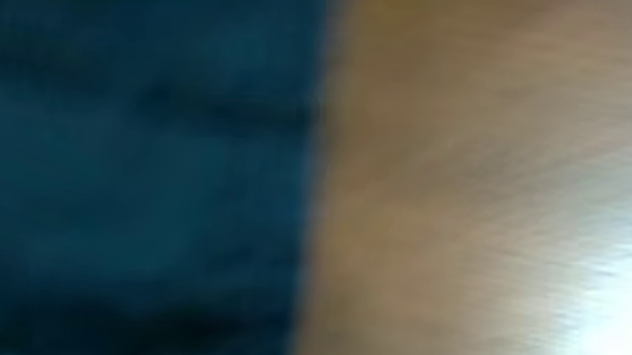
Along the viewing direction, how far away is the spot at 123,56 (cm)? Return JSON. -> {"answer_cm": 15.1}
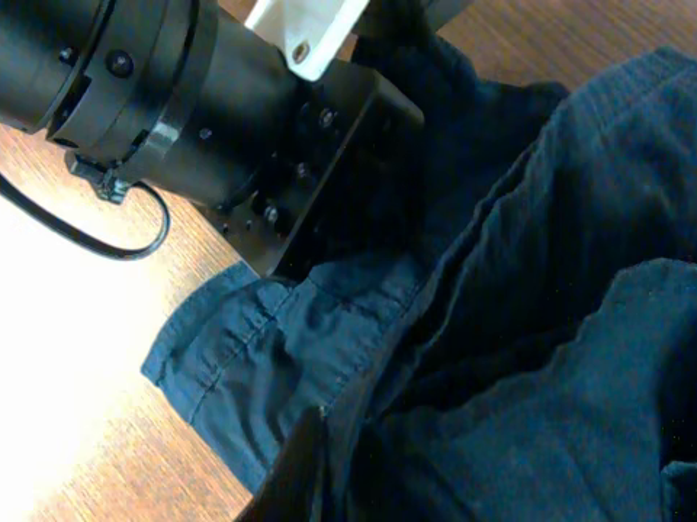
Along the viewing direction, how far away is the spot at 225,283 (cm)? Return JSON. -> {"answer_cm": 24.2}
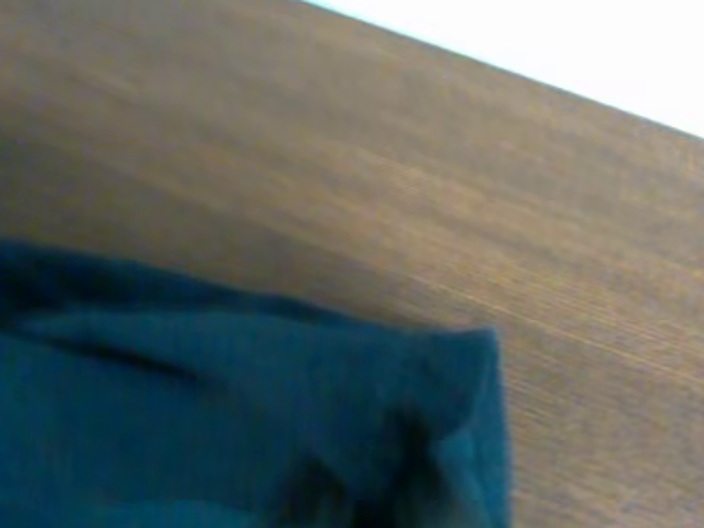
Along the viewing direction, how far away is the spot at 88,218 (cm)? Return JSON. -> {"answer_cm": 28.0}
